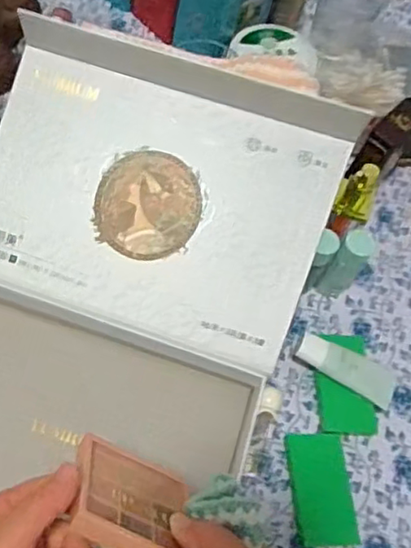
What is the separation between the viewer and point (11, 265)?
1.645 ft

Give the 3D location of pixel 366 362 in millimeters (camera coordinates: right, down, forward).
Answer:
(136, 80, 556)

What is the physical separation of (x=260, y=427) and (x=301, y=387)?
6.0 centimetres

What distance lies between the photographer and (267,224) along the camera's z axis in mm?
519

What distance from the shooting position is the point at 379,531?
0.510 meters

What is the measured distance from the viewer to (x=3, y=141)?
0.508 m

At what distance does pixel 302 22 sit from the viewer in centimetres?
73.7

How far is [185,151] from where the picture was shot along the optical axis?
515 mm

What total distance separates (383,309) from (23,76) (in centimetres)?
39.2

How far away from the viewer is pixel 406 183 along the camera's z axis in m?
0.695

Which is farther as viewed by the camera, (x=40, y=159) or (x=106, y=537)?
(x=40, y=159)

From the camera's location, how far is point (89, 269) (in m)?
0.503

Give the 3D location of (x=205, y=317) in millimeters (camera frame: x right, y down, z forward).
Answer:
(-3, 38, 508)

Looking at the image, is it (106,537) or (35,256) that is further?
(35,256)

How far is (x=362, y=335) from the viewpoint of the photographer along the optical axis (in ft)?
1.951

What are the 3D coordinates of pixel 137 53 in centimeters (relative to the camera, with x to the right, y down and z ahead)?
(-6.2, -18.8, 53.9)

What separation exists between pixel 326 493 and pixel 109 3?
600mm

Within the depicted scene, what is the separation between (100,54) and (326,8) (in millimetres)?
313

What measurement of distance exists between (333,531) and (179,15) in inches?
21.00

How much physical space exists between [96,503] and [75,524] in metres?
0.017
